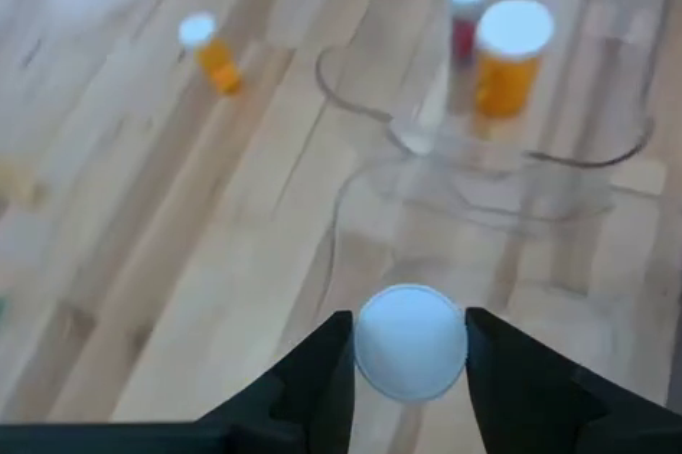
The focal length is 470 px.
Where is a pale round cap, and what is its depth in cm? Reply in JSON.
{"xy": [198, 26], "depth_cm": 33.8}
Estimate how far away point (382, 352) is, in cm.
10.2
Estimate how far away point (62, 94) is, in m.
0.416
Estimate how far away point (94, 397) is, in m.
0.310
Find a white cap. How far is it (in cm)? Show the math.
Pixel: (410, 329)
Edges: (410, 284), (410, 399)
Size in pixels = 399 - 284 = 115 px
Actual size ≈ 2.5 cm
Distance from the camera = focal length × actual size / size in pixels = 470 × 2.5 / 115 = 10.2 cm
